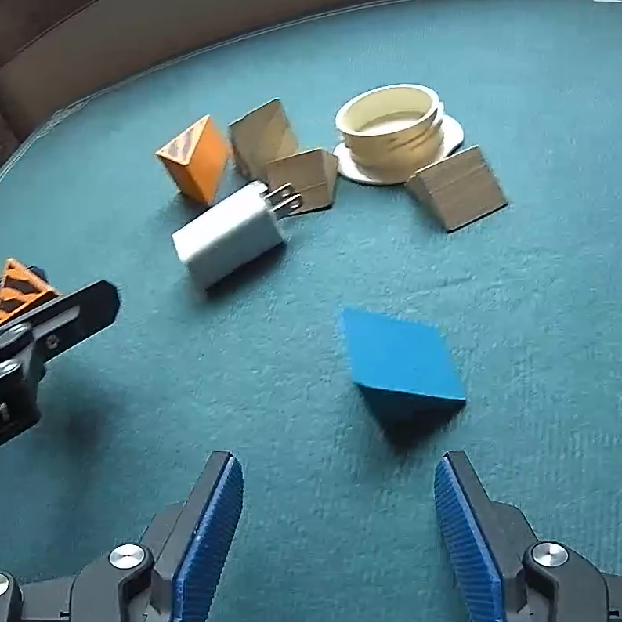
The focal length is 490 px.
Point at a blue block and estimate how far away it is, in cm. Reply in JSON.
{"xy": [402, 364], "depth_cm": 13.4}
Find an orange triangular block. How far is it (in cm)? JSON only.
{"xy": [23, 290], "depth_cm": 16.2}
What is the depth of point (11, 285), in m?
0.167
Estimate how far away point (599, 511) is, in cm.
10.7
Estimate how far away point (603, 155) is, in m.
0.180
